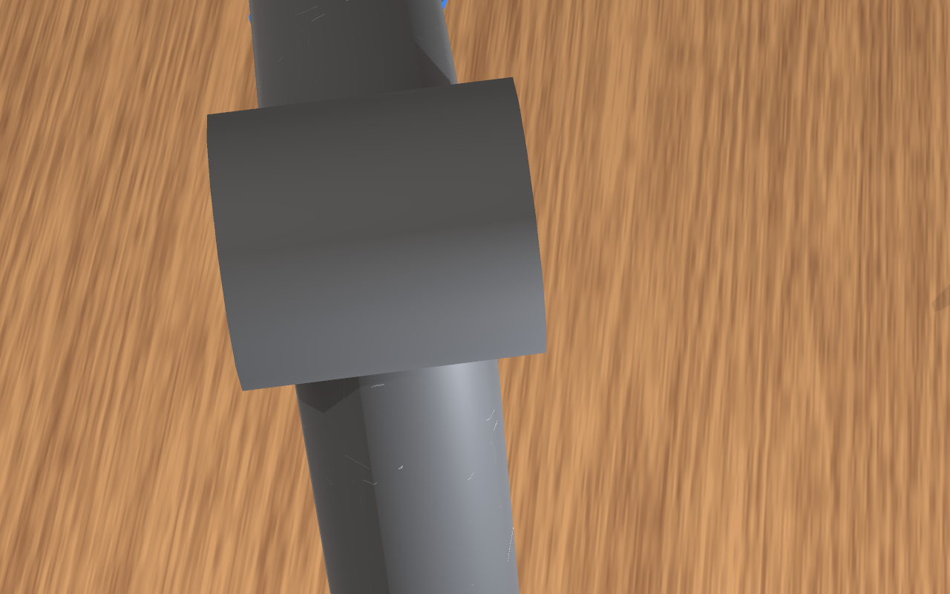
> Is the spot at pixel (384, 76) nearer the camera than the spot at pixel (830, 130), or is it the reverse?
The spot at pixel (384, 76)
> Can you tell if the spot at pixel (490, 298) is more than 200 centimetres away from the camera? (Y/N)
N
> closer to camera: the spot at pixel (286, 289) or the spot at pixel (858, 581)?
The spot at pixel (286, 289)
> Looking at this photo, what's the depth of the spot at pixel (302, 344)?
Approximately 95.7 centimetres
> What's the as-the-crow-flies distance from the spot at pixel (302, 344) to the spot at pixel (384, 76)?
Approximately 11.6 centimetres
